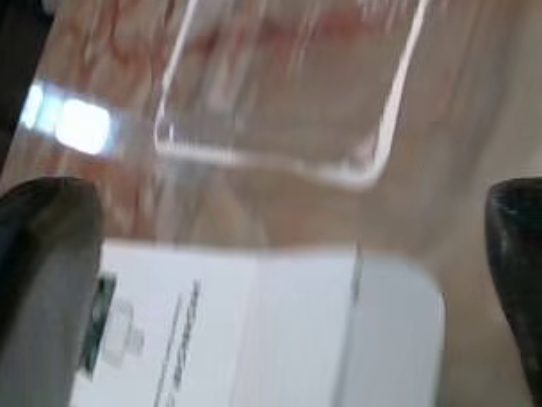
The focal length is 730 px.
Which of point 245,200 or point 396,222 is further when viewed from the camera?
point 245,200

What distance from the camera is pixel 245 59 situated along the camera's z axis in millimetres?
303

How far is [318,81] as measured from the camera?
0.798ft

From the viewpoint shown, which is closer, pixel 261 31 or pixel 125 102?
pixel 261 31

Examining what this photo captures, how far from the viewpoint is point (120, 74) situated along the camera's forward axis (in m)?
0.499

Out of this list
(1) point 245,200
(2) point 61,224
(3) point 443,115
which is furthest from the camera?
(1) point 245,200

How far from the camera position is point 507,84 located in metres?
0.168

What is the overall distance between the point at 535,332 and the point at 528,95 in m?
0.087

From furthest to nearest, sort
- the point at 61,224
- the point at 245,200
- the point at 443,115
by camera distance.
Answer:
the point at 245,200
the point at 443,115
the point at 61,224

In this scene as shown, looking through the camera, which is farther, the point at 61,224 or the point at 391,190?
the point at 391,190

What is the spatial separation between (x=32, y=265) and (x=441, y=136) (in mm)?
130

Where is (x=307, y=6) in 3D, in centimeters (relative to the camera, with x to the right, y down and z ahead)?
(1.3, -7.3, 26.6)

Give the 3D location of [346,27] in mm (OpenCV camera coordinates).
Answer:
(25, -58, 236)

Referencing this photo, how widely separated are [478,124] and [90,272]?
10.8 cm

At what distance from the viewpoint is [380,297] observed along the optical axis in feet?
0.372

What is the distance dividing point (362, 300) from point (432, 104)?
0.090 metres

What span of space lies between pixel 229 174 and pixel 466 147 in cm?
12.8

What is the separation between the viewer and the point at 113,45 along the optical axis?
54.5 centimetres

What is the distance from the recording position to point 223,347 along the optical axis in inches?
6.16

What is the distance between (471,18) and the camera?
0.602ft

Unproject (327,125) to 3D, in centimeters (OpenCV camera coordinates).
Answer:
(1.8, -2.5, 23.0)

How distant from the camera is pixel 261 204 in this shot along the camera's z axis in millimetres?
254

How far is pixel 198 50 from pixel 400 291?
0.267 meters
